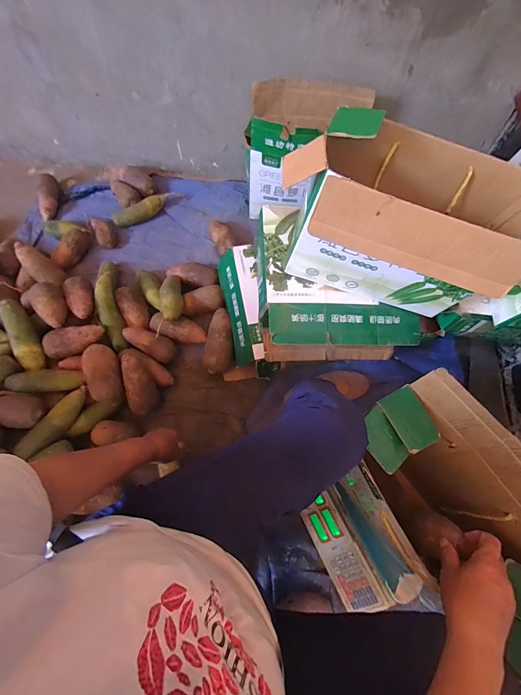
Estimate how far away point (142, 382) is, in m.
0.754
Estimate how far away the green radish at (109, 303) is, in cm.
87.7
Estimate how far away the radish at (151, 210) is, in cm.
109.2
